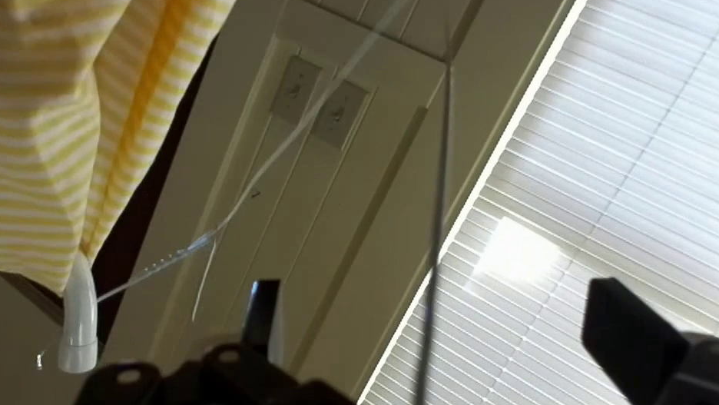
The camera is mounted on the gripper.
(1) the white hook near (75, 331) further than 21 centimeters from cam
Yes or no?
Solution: Yes.
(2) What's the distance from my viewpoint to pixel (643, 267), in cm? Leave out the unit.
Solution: 84.2
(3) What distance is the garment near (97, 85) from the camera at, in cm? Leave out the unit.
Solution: 23.8
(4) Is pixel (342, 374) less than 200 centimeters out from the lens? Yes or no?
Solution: Yes.
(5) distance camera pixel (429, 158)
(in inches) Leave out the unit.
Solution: 36.6
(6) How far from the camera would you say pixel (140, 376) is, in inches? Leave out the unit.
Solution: 4.1
